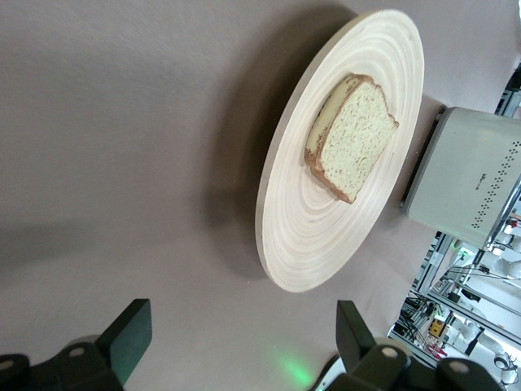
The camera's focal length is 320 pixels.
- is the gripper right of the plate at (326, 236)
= no
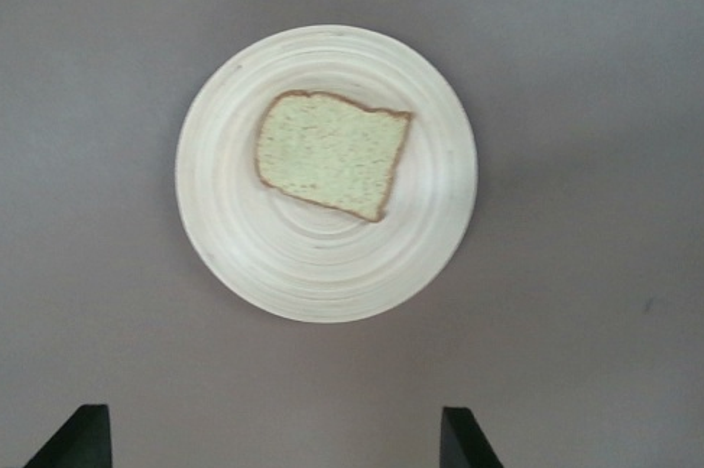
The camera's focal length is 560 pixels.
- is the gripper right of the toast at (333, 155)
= no
